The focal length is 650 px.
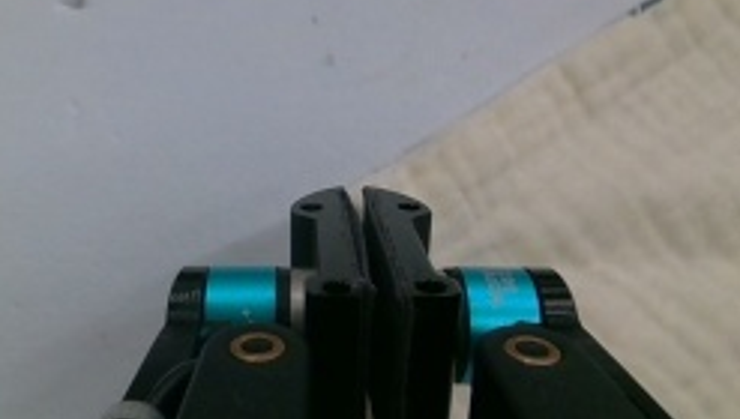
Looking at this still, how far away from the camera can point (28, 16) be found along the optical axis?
0.450 feet

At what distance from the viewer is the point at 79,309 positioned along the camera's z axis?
10.9cm

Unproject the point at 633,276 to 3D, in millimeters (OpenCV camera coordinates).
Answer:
(52, 14, 138)

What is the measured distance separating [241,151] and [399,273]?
0.060 metres

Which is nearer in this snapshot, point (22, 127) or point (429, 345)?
point (429, 345)

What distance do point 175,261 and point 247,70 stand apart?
4.9cm

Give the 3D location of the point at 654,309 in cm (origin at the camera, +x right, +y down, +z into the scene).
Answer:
(5.5, 2.0, 13.5)

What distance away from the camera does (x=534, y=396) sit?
0.067 m

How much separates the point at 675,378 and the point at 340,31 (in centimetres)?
10.1

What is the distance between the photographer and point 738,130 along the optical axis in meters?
0.164

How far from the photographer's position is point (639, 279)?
13.7 centimetres

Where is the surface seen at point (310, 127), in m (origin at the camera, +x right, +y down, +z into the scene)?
(-0.013, -0.018, 0.139)

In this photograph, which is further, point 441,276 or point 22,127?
point 22,127

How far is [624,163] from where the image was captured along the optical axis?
5.98 inches

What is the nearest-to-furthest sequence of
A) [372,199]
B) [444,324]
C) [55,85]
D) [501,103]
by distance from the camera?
1. [444,324]
2. [372,199]
3. [55,85]
4. [501,103]

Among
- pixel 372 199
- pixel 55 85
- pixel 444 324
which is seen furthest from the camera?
pixel 55 85

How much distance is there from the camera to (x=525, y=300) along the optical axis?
0.085 meters

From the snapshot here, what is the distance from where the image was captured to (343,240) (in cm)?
9.2

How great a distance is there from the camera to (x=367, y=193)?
0.108 m

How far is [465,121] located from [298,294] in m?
0.077

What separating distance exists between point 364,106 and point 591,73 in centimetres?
5.8

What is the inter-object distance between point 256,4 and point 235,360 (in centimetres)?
10.7
